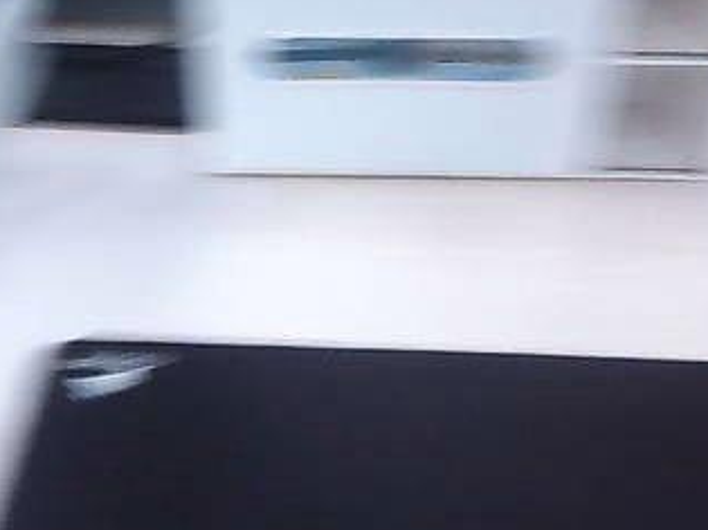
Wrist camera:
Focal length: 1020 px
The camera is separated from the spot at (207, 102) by 453 mm.
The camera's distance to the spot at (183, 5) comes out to 622 mm.
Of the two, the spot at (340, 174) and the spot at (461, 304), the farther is the spot at (340, 174).
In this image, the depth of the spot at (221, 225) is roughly 430 mm.
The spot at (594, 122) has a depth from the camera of 476 mm.
